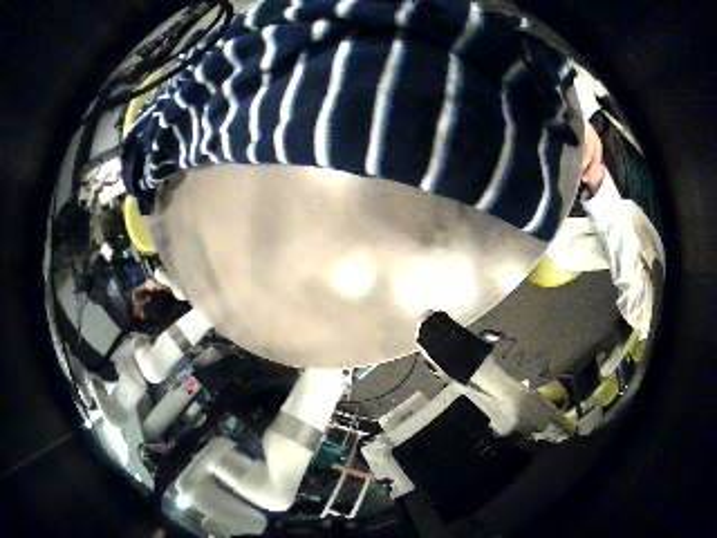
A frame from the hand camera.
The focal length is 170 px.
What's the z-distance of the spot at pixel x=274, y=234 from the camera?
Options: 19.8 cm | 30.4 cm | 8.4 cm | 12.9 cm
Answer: 12.9 cm
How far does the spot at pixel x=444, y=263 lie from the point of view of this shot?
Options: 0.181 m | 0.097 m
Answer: 0.097 m
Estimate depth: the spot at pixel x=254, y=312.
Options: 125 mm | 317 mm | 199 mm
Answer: 199 mm
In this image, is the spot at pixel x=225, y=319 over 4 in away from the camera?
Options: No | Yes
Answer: Yes
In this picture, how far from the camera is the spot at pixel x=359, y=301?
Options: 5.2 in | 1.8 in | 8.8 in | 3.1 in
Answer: 5.2 in
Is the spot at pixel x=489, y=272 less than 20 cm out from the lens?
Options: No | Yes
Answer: Yes
